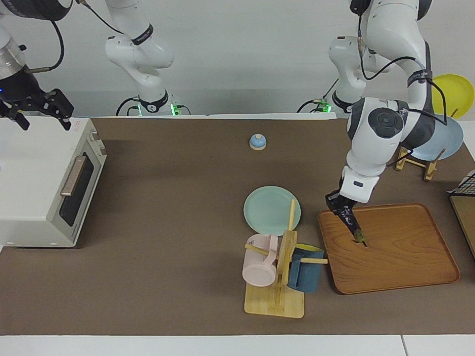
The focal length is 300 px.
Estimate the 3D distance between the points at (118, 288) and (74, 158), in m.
0.388
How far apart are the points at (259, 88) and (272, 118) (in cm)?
72.3
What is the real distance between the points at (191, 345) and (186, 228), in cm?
32.9
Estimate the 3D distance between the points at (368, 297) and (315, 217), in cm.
27.3
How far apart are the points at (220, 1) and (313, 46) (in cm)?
54.8
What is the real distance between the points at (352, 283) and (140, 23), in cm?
103.9
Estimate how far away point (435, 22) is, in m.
1.592
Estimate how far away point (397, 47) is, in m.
0.700
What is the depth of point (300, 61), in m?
1.744
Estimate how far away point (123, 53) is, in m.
1.083
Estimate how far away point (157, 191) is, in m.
1.038
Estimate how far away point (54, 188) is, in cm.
79.4
